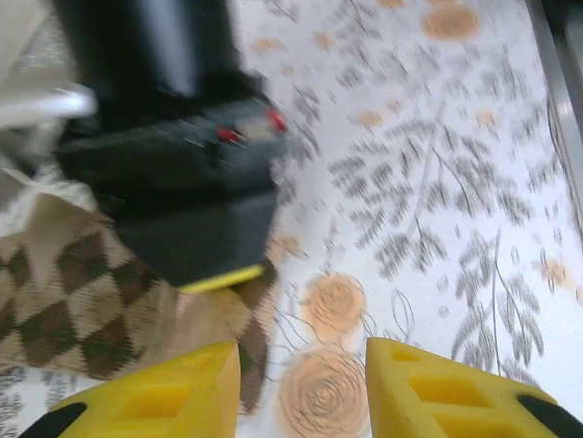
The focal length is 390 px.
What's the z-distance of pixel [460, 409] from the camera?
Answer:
6.1cm or so.
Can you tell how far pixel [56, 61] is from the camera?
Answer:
About 33.9cm.
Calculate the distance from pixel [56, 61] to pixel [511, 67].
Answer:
It comes to 36.4cm.
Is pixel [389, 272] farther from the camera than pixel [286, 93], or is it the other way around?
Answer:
Pixel [286, 93] is deeper.
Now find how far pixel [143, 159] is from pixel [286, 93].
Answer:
Somewhere around 18.0cm.
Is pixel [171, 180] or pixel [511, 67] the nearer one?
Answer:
Pixel [171, 180].
